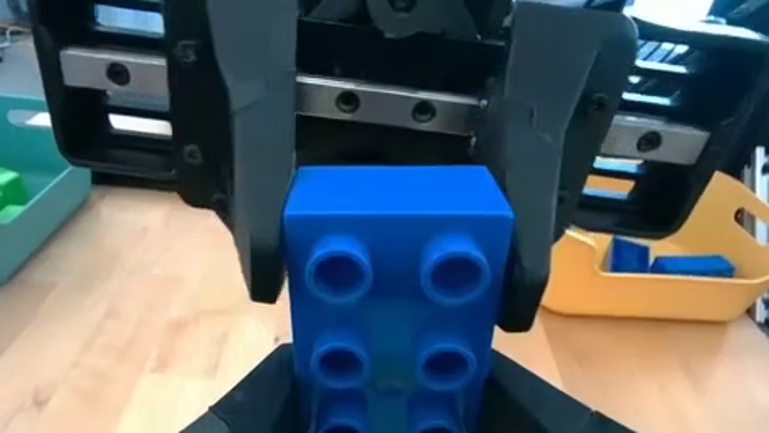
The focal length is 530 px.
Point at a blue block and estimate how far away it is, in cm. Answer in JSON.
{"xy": [399, 230], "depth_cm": 7.2}
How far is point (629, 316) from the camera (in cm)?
40.9
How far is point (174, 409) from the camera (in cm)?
31.8
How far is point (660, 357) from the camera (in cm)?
38.5
